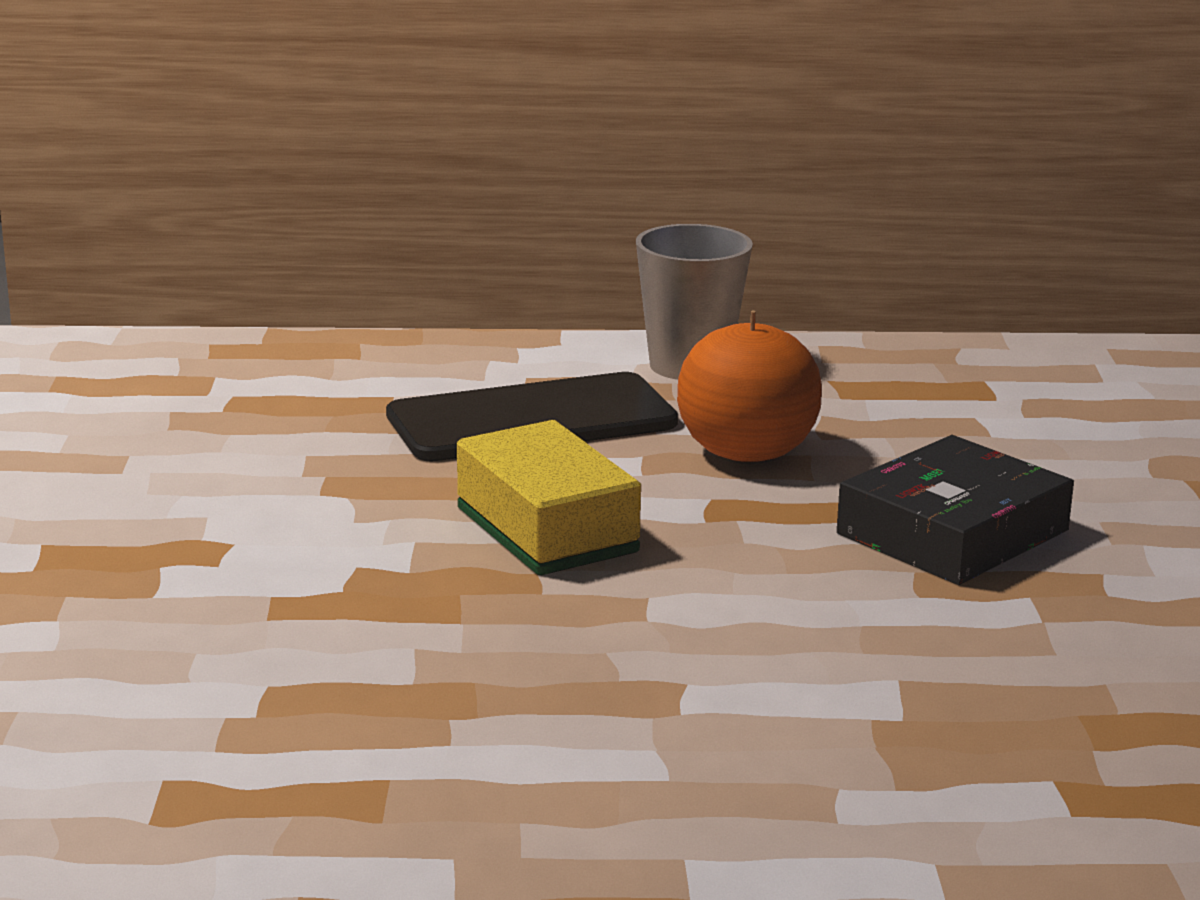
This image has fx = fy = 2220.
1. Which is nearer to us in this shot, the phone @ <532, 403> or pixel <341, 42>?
phone @ <532, 403>
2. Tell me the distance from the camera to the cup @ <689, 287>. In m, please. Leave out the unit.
1.238
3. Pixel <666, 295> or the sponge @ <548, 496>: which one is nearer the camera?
sponge @ <548, 496>
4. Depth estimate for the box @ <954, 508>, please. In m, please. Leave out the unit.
1.051
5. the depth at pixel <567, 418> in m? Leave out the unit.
1.195
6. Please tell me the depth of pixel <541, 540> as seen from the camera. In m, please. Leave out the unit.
1.034
